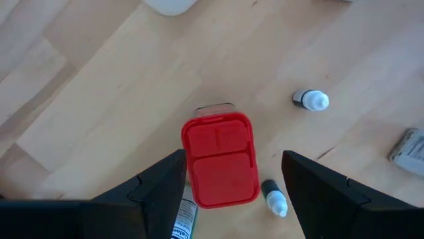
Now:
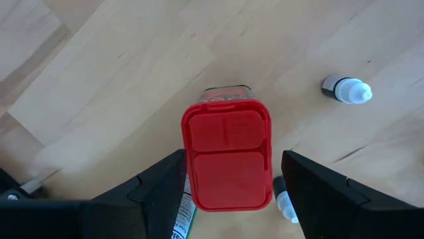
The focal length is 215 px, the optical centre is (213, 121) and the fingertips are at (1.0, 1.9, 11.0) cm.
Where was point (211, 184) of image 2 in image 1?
[208, 184]
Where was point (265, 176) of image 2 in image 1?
[252, 173]
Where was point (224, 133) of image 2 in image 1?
[216, 140]
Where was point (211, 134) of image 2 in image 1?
[205, 141]
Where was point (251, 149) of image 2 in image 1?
[238, 151]
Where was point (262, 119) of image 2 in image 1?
[245, 126]
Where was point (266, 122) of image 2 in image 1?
[248, 128]
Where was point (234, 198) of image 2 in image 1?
[228, 194]
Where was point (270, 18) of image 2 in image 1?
[245, 48]
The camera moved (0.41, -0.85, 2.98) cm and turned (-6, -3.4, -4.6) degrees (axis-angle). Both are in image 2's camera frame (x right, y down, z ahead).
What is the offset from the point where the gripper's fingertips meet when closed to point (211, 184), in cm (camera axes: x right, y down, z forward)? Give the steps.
Match in image 1: (208, 184)
Lens distortion: small
Without the rotation = (208, 184) rotated by (6, 3.4, 4.6) degrees = (217, 160)
Disparity in y = 160 - 184 = -24 px
Pixels from centre = 160 - 121 = 39 px
Depth = (focal length * move down - pixels from centre * move ahead) / disparity = (215 * (-0.85) - 39 * 2.98) / (-24) = (-182.75 - 116.22) / (-24) = -298.97 / (-24) = 12.5 cm
Right of the camera = (x - centre x) * depth / focal length = (211 - 213) * 12.5 / 215 = -0.1 cm
Down from the camera = (y - centre y) * depth / focal length = (184 - 121) * 12.5 / 215 = 3.7 cm
From the fingertips = (right, down, depth) - fingertips = (-0.1, 3.7, 12.5) - (1.0, 1.9, 11.0) = (-1.1, 1.8, 1.5) cm
Between the fingers? no
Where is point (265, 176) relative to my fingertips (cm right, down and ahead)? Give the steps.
Match in image 1: (252, 173)
Lens distortion: small
Without the rotation = (252, 173) rotated by (6, 3.4, 4.6) degrees = (261, 154)
Disparity in y = 154 - 176 = -22 px
Pixels from centre = 154 - 121 = 33 px
Depth = (focal length * move down - pixels from centre * move ahead) / disparity = (215 * (-0.85) - 33 * 2.98) / (-22) = (-182.75 - 98.34) / (-22) = -281.09 / (-22) = 12.8 cm
Right of the camera = (x - centre x) * depth / focal length = (265 - 213) * 12.8 / 215 = 3.1 cm
Down from the camera = (y - centre y) * depth / focal length = (176 - 121) * 12.8 / 215 = 3.3 cm
From the fingertips = (right, down, depth) - fingertips = (3.1, 3.3, 12.8) - (1.0, 1.9, 11.0) = (2.1, 1.4, 1.8) cm
Between the fingers? no
